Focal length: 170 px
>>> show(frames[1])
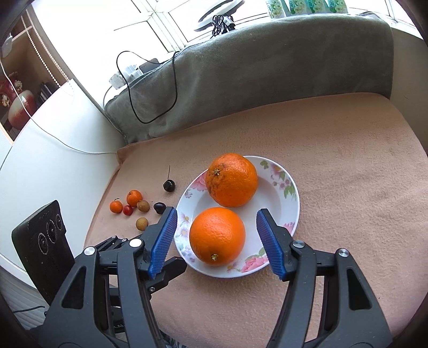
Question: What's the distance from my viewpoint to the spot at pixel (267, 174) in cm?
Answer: The depth is 22.7 cm.

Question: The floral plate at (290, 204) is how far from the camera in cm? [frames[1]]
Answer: 17.9 cm.

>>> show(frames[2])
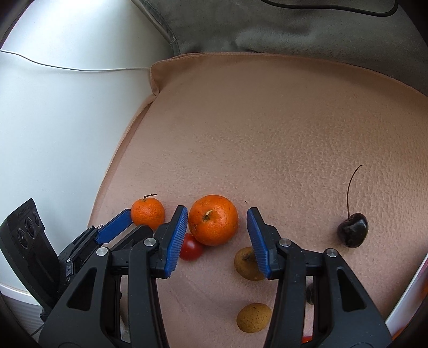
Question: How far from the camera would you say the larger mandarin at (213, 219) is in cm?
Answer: It's roughly 11.5 cm from the lens.

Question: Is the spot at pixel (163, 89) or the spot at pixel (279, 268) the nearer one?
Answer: The spot at pixel (279, 268), by the look of it.

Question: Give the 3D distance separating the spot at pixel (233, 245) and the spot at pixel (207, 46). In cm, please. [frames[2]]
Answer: ~27.7 cm

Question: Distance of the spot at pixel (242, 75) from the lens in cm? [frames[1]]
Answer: Depth: 28.1 cm.

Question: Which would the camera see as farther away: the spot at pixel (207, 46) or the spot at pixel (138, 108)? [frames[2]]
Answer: Looks like the spot at pixel (138, 108).

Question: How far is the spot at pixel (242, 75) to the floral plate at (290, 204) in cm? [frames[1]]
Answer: roughly 24.9 cm

